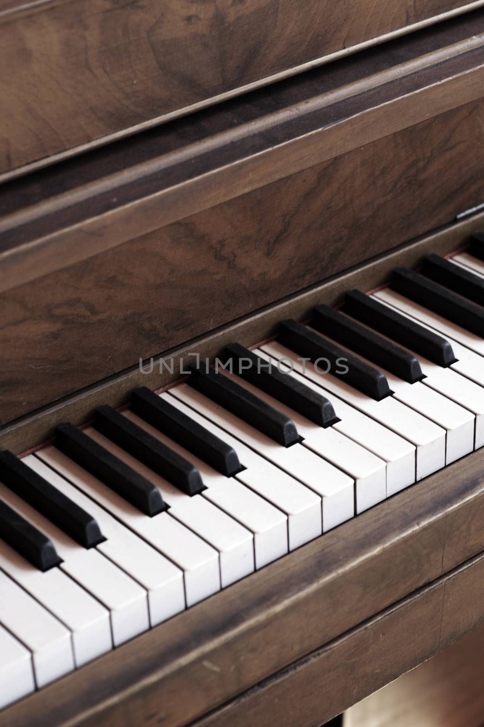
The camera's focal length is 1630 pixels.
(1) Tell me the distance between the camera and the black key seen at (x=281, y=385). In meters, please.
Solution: 0.987
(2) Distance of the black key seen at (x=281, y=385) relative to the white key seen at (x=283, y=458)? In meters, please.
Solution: 0.063
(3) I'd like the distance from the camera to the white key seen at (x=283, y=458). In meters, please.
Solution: 0.940
